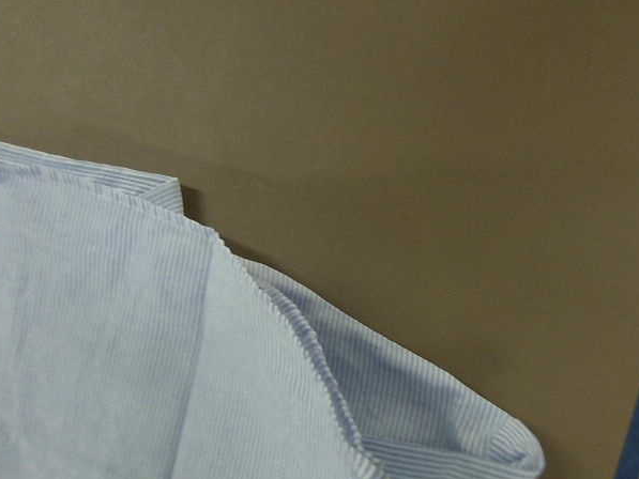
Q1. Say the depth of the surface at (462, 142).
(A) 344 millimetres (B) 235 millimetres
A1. B

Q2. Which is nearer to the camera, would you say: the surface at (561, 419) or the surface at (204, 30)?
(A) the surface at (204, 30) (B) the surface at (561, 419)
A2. B

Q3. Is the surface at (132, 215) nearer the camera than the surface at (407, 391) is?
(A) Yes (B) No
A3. B

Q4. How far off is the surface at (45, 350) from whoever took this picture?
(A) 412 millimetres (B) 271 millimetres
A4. B

